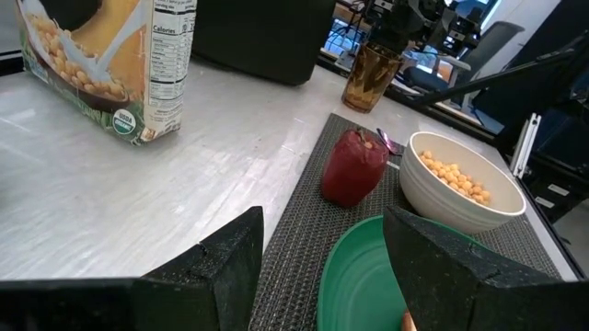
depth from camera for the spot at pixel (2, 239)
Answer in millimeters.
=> ~194 millimeters.
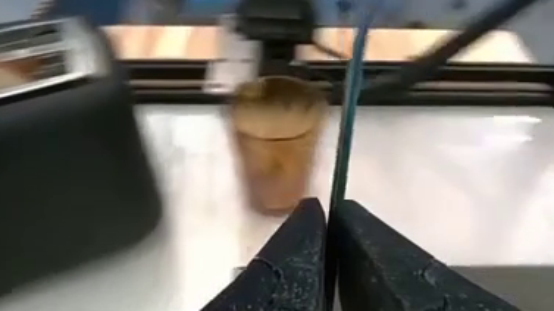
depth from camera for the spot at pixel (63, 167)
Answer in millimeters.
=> ~345 millimeters.
